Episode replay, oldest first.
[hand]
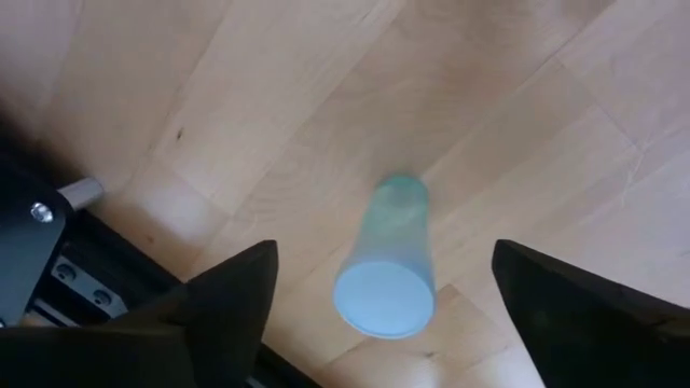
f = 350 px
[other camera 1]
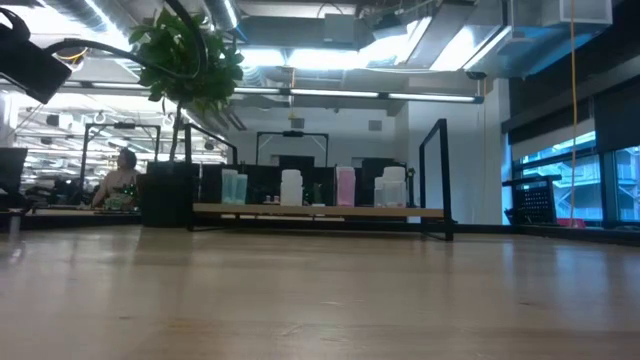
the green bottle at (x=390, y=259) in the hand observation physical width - 22 millimetres
